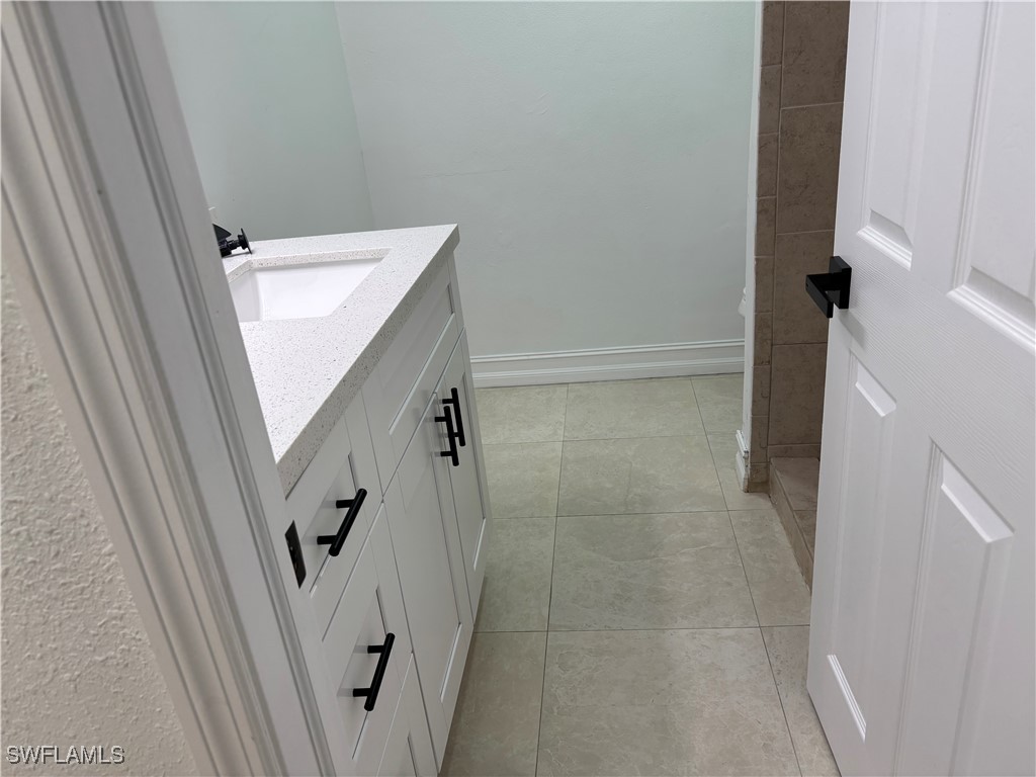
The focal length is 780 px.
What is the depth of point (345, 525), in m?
0.917
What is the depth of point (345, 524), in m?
0.917
